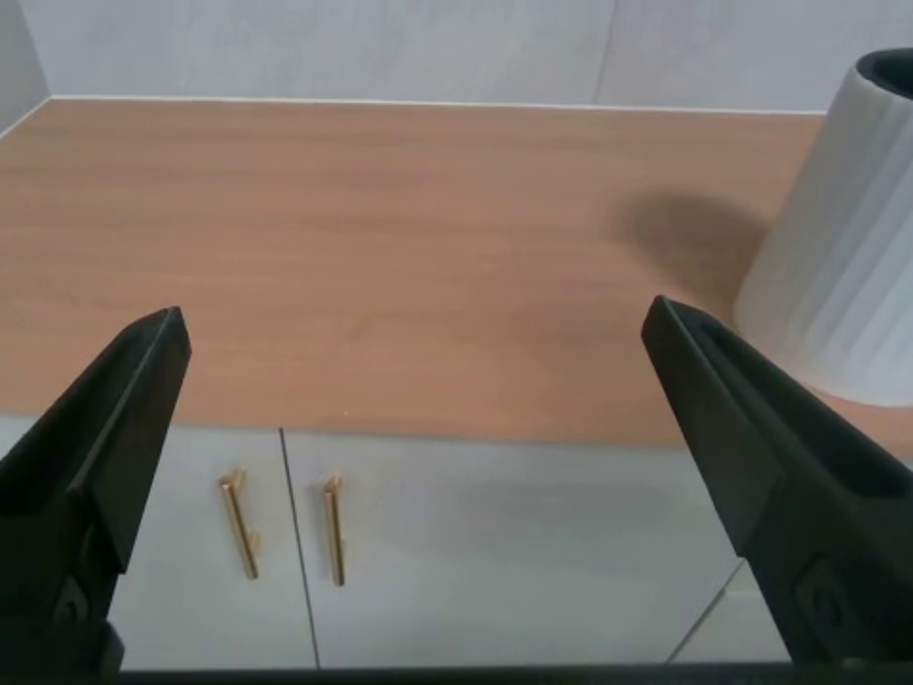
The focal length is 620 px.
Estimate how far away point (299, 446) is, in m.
0.444
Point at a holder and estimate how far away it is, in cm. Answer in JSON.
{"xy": [881, 227], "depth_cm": 36.6}
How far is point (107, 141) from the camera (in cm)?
75.9
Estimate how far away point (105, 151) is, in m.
0.739
